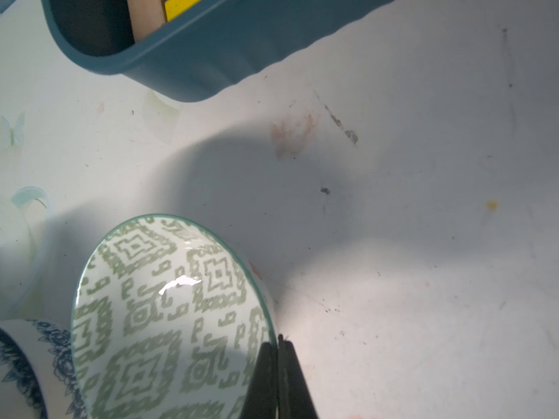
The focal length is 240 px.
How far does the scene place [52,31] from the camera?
115 mm

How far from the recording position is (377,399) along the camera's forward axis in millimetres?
134

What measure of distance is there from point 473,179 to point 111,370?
0.207 m

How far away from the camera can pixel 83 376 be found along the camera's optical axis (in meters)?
0.112

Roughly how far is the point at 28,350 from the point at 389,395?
0.721ft

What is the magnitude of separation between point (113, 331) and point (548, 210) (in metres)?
0.225

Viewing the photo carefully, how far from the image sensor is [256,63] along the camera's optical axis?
0.144 m

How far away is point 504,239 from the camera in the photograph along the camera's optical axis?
0.120m

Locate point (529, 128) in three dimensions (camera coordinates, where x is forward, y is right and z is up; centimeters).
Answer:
(11.8, 11.9, 3.6)

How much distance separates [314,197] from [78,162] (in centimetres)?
21.4

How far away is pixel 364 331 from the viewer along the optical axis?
5.37 inches

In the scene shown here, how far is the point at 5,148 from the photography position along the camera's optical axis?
238mm

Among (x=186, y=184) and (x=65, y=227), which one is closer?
(x=186, y=184)

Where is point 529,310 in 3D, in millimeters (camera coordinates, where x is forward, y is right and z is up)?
(116, 120, -46)

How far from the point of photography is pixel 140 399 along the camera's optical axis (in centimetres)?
11.4

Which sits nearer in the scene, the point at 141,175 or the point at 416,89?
the point at 416,89

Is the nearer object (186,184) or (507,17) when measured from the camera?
(507,17)

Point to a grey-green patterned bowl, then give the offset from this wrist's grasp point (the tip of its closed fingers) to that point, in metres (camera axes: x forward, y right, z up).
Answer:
(168, 318), offset (0.035, -0.060, -0.004)
